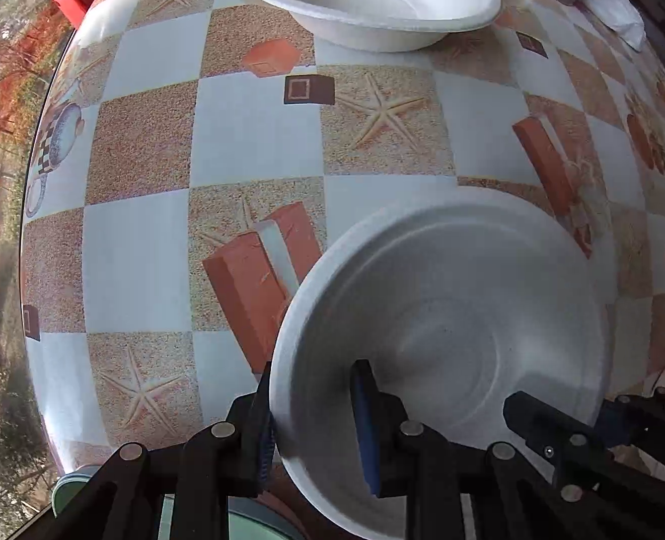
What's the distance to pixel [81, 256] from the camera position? Maybe 11.9 centimetres.
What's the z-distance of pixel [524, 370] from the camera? 10.8 centimetres.
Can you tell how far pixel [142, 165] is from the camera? It's about 12.4 centimetres away.
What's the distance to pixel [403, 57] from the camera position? Estimated at 13.4 centimetres.
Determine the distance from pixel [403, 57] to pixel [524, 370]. 16.3 centimetres
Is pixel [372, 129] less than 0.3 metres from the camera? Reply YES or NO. YES
